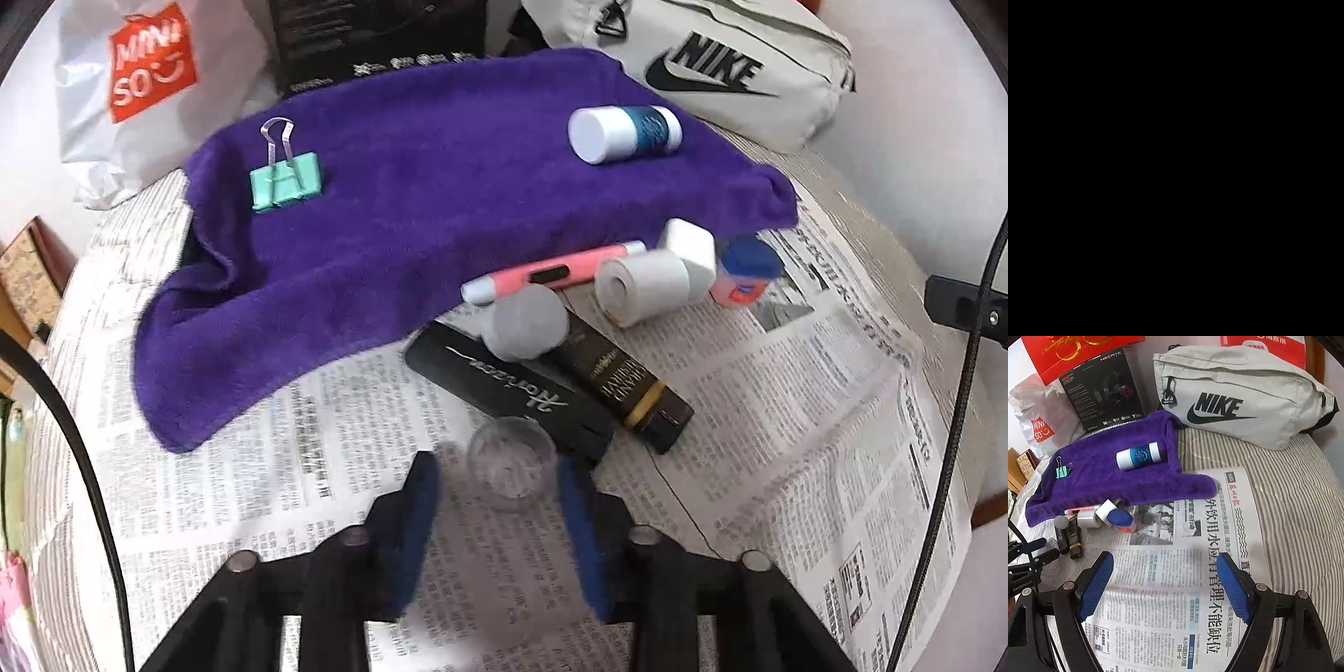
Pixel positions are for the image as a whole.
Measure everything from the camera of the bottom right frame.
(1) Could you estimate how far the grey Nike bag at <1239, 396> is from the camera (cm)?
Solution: 21.9 centimeters
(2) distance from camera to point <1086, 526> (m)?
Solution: 0.215 meters
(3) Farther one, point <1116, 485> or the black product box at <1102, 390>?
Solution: the black product box at <1102, 390>
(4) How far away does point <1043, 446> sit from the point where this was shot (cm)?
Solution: 36.5 centimeters
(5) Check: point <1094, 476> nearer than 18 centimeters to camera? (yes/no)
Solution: no
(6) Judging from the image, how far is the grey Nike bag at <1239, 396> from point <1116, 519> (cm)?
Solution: 28.9 centimeters
